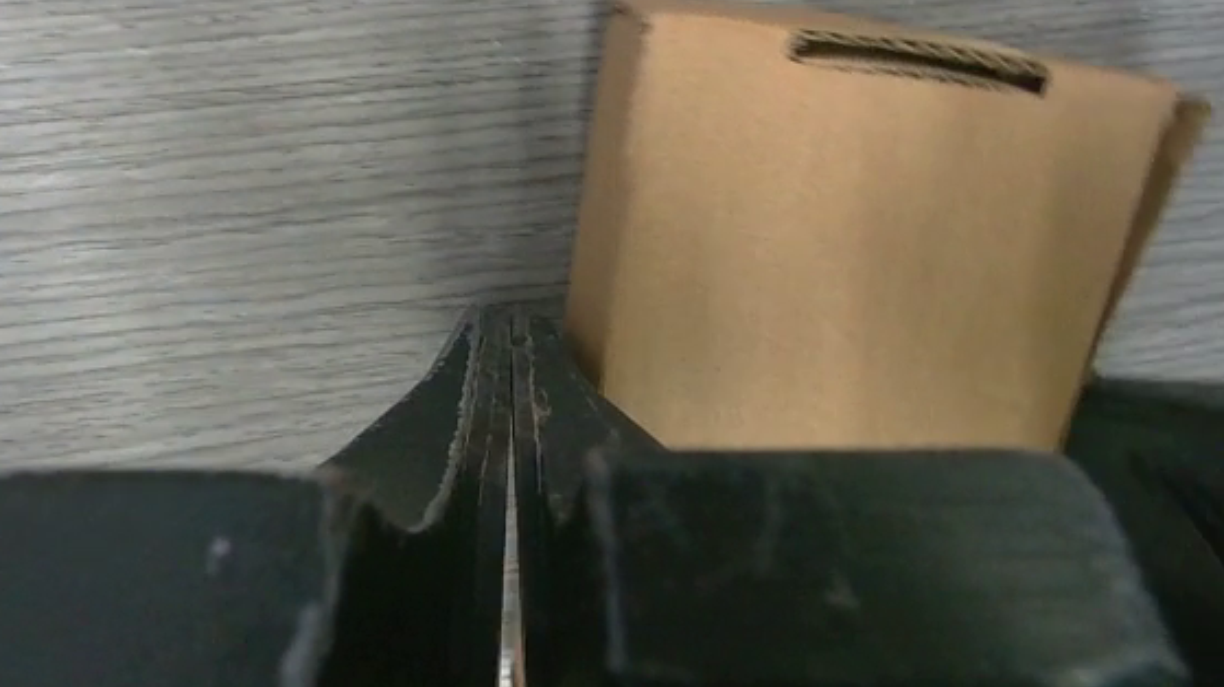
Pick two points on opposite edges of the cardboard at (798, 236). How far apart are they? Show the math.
Physical size ≈ 8.5 cm
Endpoints: (582, 203), (1125, 287)
Size in pixels = √((1125 − 582)² + (287 − 203)²) = 549 px
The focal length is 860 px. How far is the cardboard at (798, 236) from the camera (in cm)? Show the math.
Distance from the camera = focal length × physical size / size in pixels = 860 × 8.5 / 549 = 13.3 cm
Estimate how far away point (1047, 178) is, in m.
0.123
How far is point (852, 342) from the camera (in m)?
0.128
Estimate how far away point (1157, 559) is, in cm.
12.4
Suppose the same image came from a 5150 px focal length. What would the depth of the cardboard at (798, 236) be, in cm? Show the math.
Distance from the camera = focal length × physical size / size in pixels = 5150 × 8.5 / 549 = 79.7 cm
